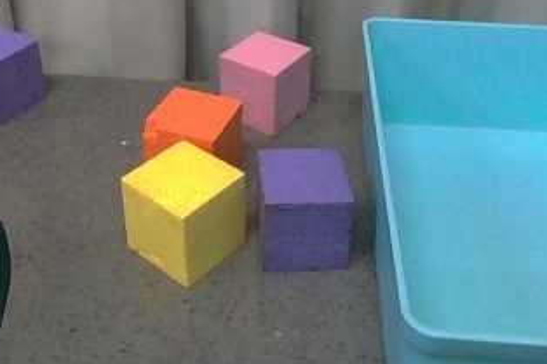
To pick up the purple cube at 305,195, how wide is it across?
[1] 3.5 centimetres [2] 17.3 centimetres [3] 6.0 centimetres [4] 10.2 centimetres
3
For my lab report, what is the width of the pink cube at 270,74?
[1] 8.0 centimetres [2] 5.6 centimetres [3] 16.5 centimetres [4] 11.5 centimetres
1
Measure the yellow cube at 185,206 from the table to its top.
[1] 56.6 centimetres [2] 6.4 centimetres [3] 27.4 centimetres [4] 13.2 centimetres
2
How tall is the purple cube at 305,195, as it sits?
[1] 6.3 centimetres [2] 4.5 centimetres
1
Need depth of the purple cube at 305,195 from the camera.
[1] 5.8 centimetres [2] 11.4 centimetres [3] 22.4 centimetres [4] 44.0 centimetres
4
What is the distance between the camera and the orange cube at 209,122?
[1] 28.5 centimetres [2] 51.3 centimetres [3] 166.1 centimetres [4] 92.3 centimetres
2
